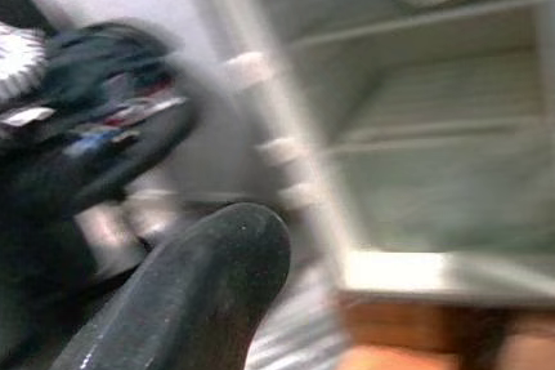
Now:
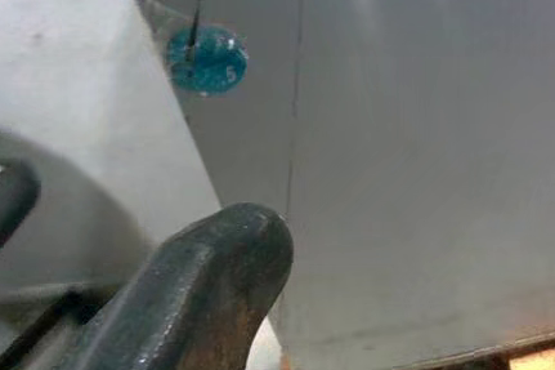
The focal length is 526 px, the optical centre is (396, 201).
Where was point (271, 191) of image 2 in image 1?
hidden
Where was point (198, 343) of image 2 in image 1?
on the gripper
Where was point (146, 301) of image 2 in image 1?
on the gripper
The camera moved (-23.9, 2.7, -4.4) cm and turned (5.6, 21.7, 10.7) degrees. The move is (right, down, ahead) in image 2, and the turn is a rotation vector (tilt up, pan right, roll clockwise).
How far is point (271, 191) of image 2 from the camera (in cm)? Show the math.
Same point in image 1: hidden, so can't triangulate
Depth by eye ≈ 57.1 cm
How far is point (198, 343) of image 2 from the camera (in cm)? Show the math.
Same point in image 1: it moves with the camera, so can't triangulate
Depth by eye ≈ 6.5 cm
